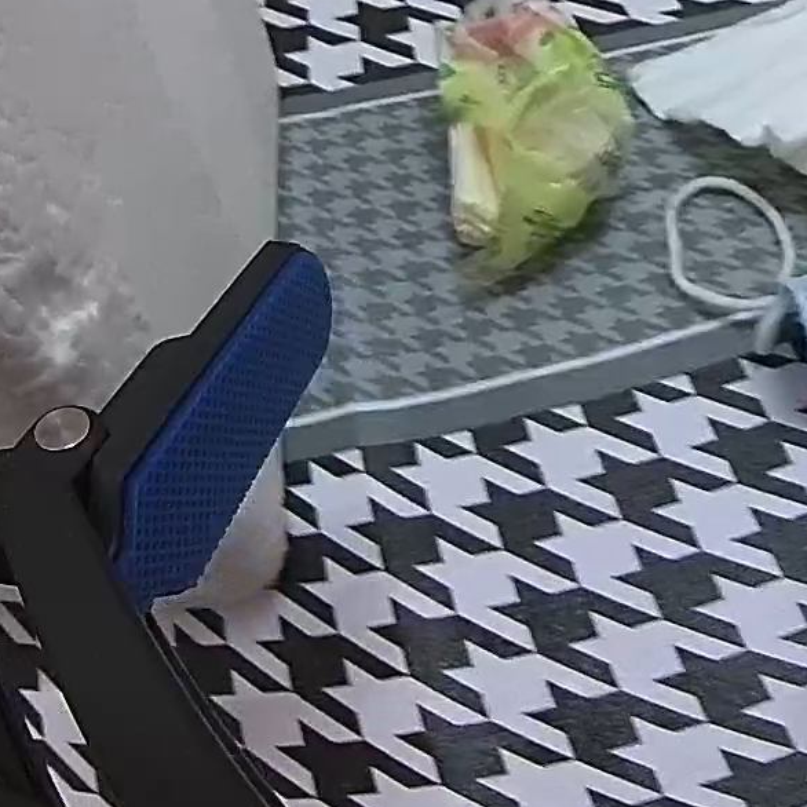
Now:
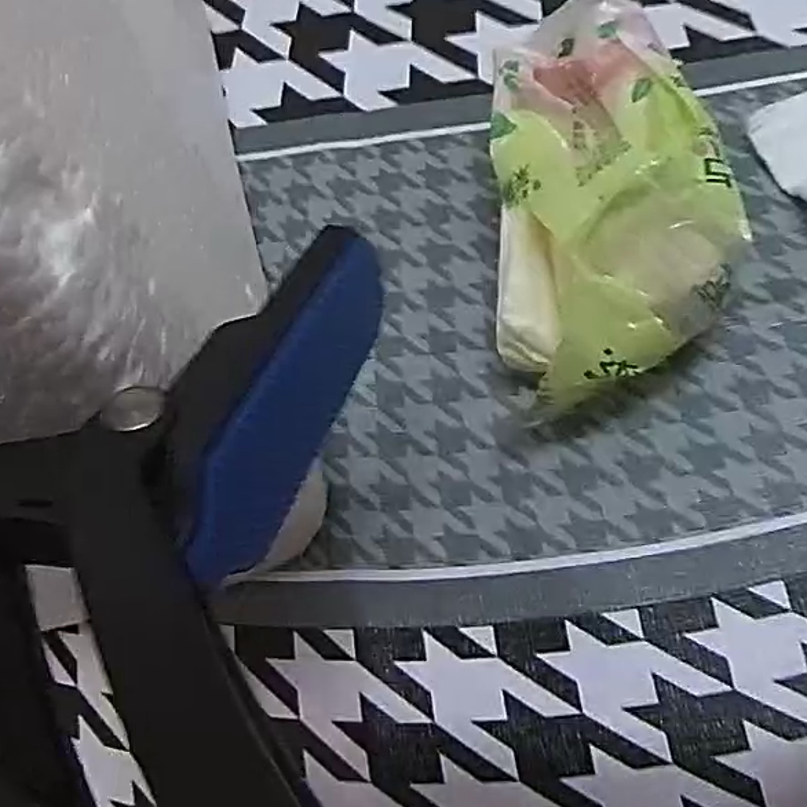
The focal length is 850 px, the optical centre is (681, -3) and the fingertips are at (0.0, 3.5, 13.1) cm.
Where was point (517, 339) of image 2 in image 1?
[469, 213]
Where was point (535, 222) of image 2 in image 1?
[476, 128]
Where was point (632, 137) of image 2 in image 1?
[543, 66]
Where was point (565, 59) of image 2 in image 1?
[489, 21]
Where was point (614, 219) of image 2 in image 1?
[536, 109]
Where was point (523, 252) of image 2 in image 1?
[469, 153]
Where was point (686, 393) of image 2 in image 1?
[598, 253]
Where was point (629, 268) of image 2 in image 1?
[550, 145]
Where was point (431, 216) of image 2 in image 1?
[391, 156]
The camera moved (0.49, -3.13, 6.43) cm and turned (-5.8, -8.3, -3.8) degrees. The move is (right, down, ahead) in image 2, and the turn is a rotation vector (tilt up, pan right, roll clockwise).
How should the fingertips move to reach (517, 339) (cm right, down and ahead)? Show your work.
In image 1: (469, 213)
Lens distortion: large, but it has little effect on this depth
Without the rotation = (469, 213) rotated by (5.8, 8.3, 3.8) degrees = (589, 109)
Parallax in y = 109 - 339 = -230 px
Pixels from centre = 109 - (-3) = 112 px
Depth = (focal length * move down - pixels from centre * move ahead) / parallax = (850 * (-3.13) - 112 * 6.43) / (-230) = (-2660.5 - 720.16) / (-230) = -3380.66 / (-230) = 14.7 cm
Right of the camera ~ -3.1 cm
Down from the camera ~ 6.4 cm
From the fingertips = (right, down, depth) - fingertips = (-3.1, 6.4, 14.7) - (0.0, 3.5, 13.1) = (-3.1, 2.9, 1.6) cm
If I closed now, would that point be between the fingertips? no
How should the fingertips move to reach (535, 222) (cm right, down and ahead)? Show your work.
In image 1: (476, 128)
Lens distortion: small
Without the rotation = (476, 128) rotated by (5.8, 8.3, 3.8) degrees = (599, 29)
Parallax in y = 29 - 222 = -193 px
Pixels from centre = 29 - (-3) = 32 px
Depth = (focal length * move down - pixels from centre * move ahead) / parallax = (850 * (-3.13) - 32 * 6.43) / (-193) = (-2660.5 - 205.76) / (-193) = -2866.26 / (-193) = 14.9 cm
Right of the camera ~ -2.7 cm
Down from the camera ~ 4.1 cm
From the fingertips = (right, down, depth) - fingertips = (-2.7, 4.1, 14.9) - (0.0, 3.5, 13.1) = (-2.7, 0.6, 1.8) cm
If I closed now, would that point be between the fingertips? no
